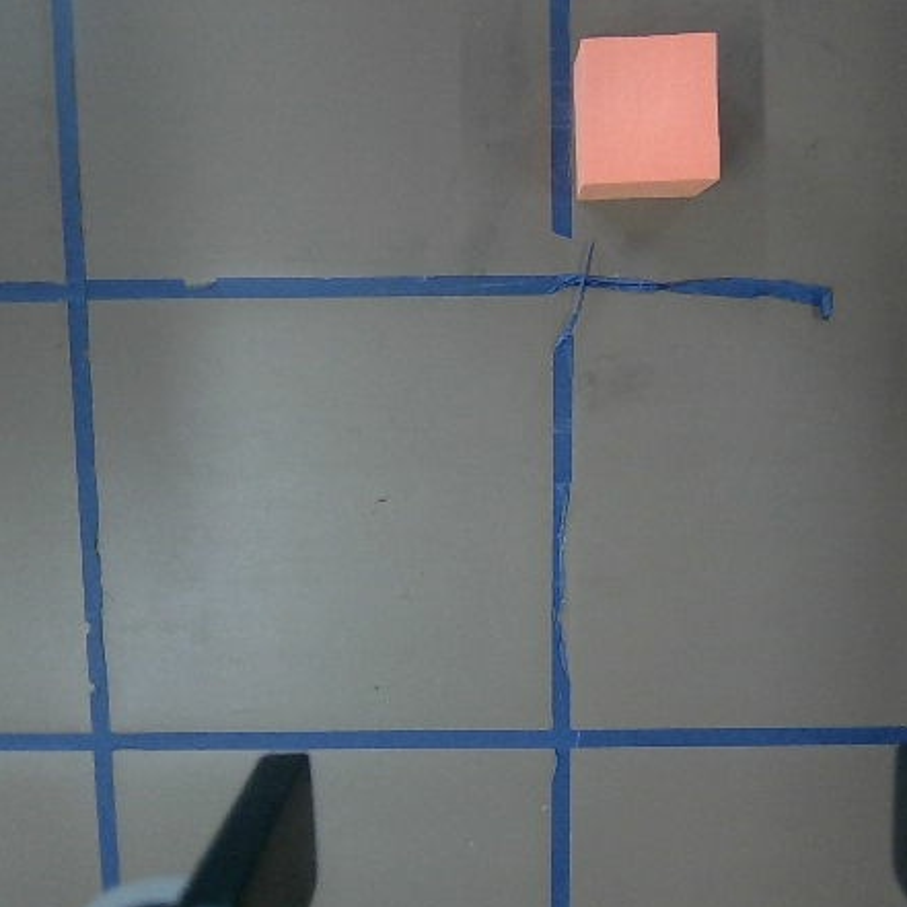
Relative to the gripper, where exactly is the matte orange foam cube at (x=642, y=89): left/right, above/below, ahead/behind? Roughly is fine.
4 cm to the right, 18 cm up, 27 cm forward

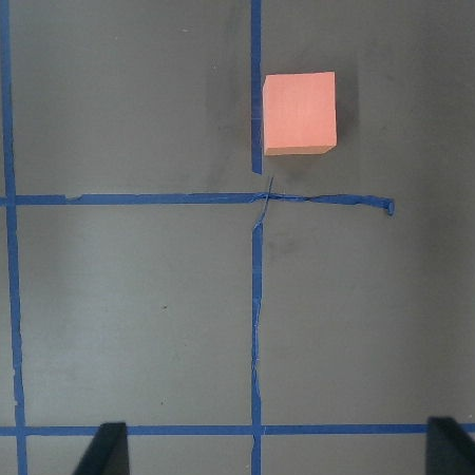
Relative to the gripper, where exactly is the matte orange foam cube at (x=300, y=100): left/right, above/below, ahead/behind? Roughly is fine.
4 cm to the right, 16 cm up, 27 cm forward

